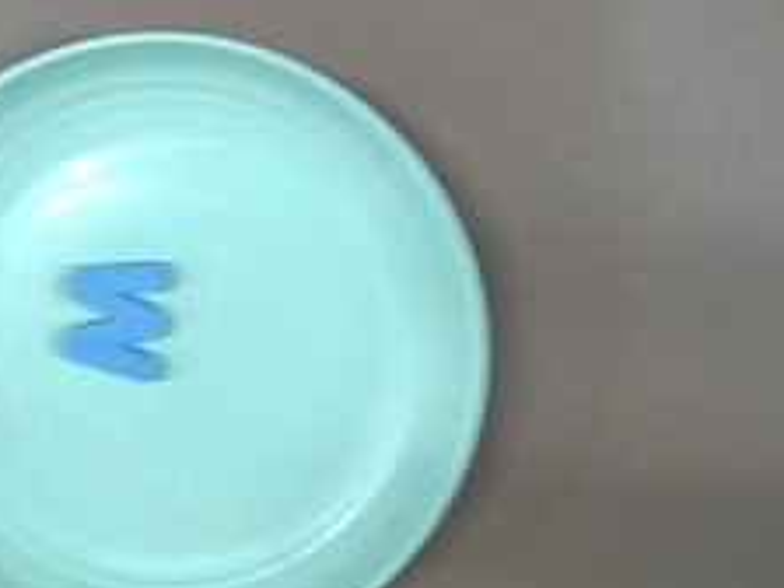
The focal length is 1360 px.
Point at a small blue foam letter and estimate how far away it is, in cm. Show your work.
Location: (110, 288)
Edges: (111, 373), (124, 262)
Size in the image = sqrt((124 - 111)**2 + (373 - 262)**2) = 112 px
Real size ~ 3.6 cm
Distance from the camera = focal length * real size / size in the image = 1360 * 3.6 / 112 = 43.7 cm
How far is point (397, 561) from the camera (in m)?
0.426
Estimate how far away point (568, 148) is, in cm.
43.9
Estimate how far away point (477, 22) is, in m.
0.435
